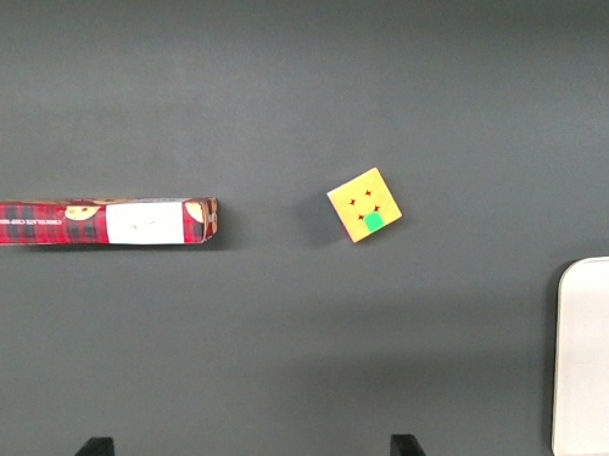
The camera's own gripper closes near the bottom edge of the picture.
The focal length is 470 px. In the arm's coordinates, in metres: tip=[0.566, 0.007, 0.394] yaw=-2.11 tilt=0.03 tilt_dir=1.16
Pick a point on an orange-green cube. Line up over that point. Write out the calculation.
Orange-green cube: at (366, 206)
Where the gripper would land: (281, 275)
Gap right in the picture ≈ 0.087 m
Gap up in the picture ≈ 0.077 m
Picture right, in the arm's axes = (cos(yaw), sin(yaw)) = (cos(-2.11), sin(-2.11)) = (-0.513, -0.858)
Picture up, in the arm's axes = (-sin(yaw), cos(yaw)) = (0.858, -0.513)
Move = gap right × picture right + gap up × picture up = 0.087 × (-0.513, -0.858) + 0.077 × (0.858, -0.513) = (0.021, -0.114) m
Target = tip + move = (0.566, 0.007) + (0.021, -0.114) = (0.587, -0.107) m
Length of the move = √(0.021² + (-0.114)²) = 0.116 m
Lined up already (within 0.02 m)? 0.116 ≥ 0.02, so no
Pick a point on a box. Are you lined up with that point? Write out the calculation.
Box: at (127, 221)
Where the gripper would land: (281, 275)
Gap right in the picture ≈ -0.141 m
Gap up in the picture ≈ 0.066 m
Picture right, in the arm's axes = (cos(yaw), sin(yaw)) = (cos(-2.11), sin(-2.11)) = (-0.513, -0.858)
Picture up, in the arm's axes = (-sin(yaw), cos(yaw)) = (0.858, -0.513)
Move = gap right × picture right + gap up × picture up = -0.141 × (-0.513, -0.858) + 0.066 × (0.858, -0.513) = (0.129, 0.087) m
Target = tip + move = (0.566, 0.007) + (0.129, 0.087) = (0.695, 0.094) m
Length of the move = √(0.129² + 0.087²) = 0.156 m
Lined up (within 0.02 m)? 0.156 ≥ 0.02, so no
